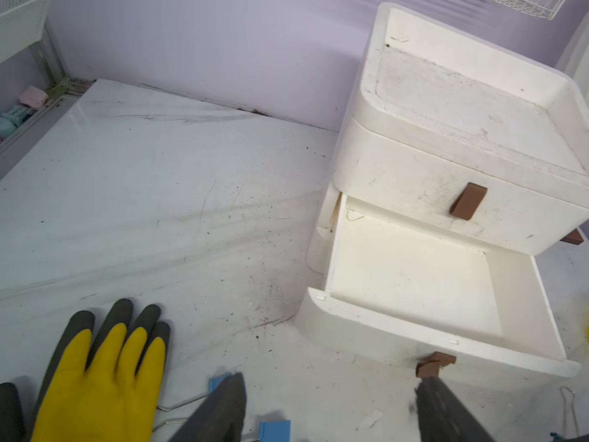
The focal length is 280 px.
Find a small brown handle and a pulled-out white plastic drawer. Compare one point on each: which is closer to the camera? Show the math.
Small brown handle: at (474, 193), depth: about 27.3 cm
Pulled-out white plastic drawer: at (424, 290), depth: about 34.8 cm
Comparison: 27.3 < 34.8
Closer: small brown handle
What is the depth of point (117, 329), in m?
0.288
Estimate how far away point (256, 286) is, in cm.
38.4
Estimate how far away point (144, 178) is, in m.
0.438
